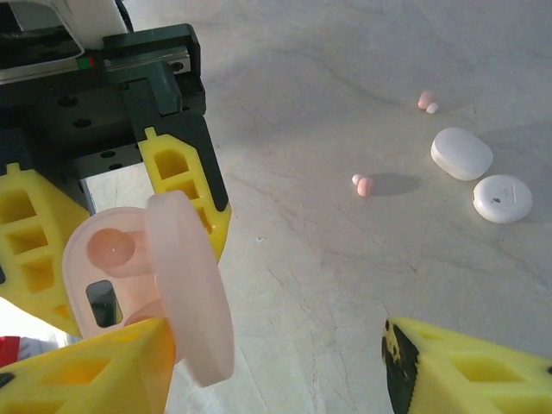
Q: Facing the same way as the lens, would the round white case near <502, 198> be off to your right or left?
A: Right
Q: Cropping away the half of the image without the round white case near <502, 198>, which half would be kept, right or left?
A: Right
